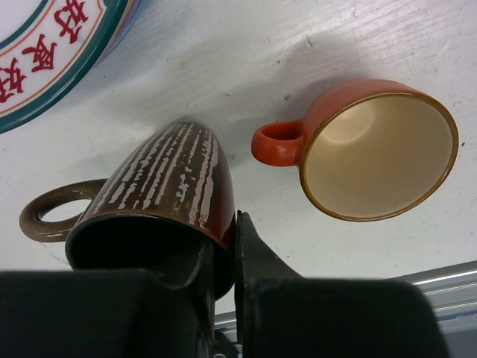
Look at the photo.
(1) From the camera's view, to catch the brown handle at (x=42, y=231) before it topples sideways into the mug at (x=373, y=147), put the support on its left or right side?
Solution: Right.
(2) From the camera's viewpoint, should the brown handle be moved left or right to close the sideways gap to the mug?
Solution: Right.
